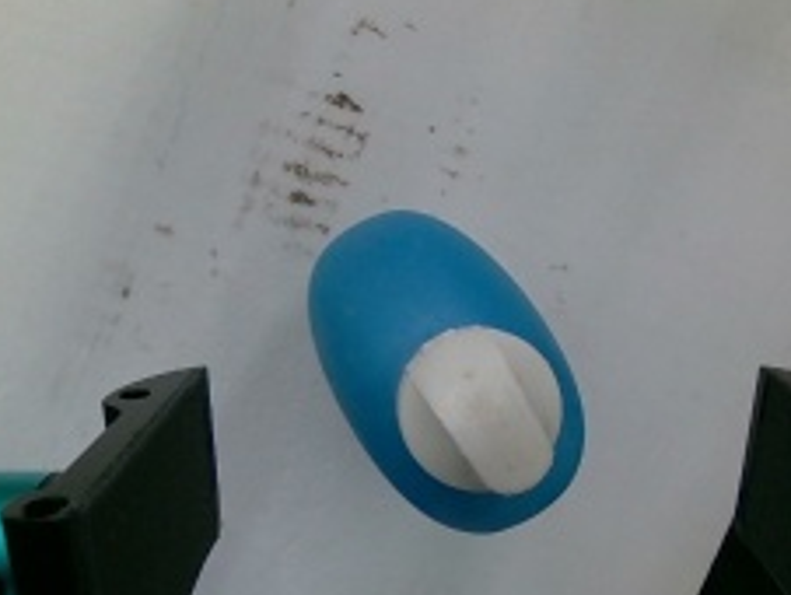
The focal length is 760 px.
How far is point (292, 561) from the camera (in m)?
0.34
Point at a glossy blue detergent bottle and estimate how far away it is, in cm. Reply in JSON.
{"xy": [435, 344], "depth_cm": 15.5}
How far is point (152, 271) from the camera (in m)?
0.33
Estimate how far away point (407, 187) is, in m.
0.33
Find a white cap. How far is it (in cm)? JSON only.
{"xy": [477, 390], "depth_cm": 14.5}
